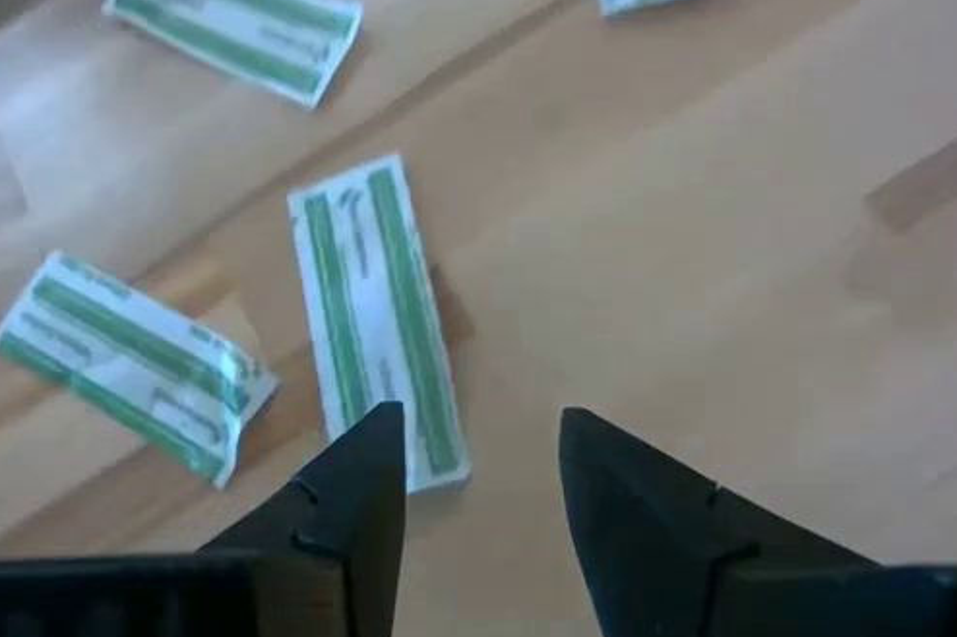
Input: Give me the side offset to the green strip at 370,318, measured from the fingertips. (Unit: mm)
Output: From here, 26 mm left.
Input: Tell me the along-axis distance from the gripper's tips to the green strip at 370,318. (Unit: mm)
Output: Approximately 59 mm.
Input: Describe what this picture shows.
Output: Several flat white packets with green stripes lie scattered on a wooden surface, with two dark gripper fingers reaching in from the bottom.
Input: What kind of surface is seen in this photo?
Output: It is a light brown wooden surface.
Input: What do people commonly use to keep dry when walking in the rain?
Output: People commonly use an umbrella to keep dry in the rain.
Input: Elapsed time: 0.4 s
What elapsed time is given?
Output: The elapsed time is 0.4 s.
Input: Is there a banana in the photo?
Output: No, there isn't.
